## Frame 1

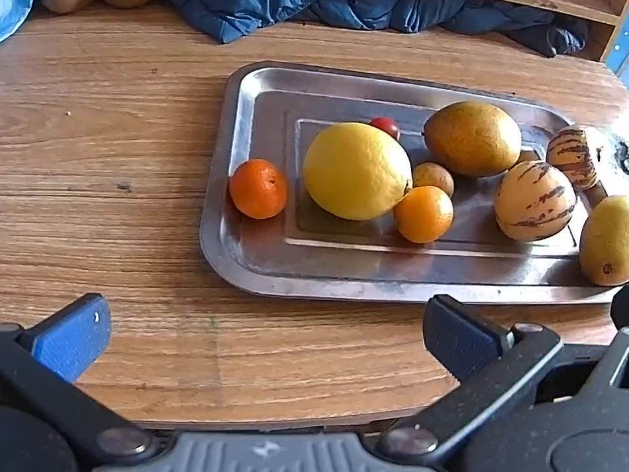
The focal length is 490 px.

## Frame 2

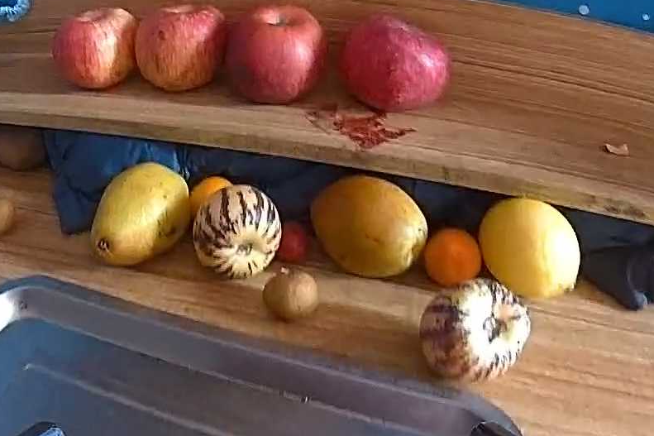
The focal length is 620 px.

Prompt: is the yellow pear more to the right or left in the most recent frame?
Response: left

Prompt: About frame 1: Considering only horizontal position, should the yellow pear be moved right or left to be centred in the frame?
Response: left

